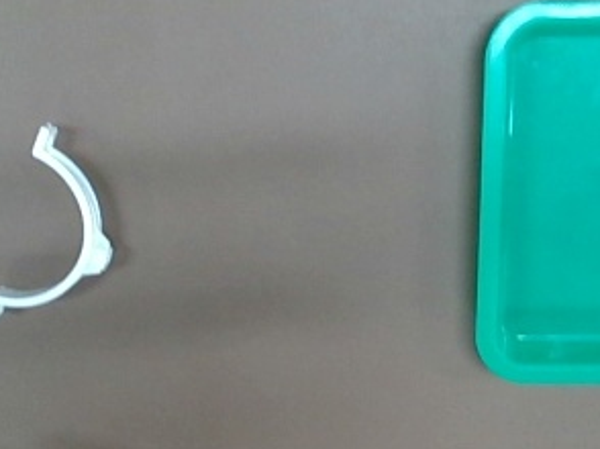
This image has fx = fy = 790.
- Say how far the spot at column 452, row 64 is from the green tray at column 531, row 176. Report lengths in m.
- 0.097 m
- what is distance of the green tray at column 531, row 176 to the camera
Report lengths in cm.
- 55.4 cm
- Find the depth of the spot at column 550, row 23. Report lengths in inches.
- 20.1 in
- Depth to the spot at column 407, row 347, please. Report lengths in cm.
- 58.7 cm
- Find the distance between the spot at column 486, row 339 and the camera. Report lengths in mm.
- 555 mm
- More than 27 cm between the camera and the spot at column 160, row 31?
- yes
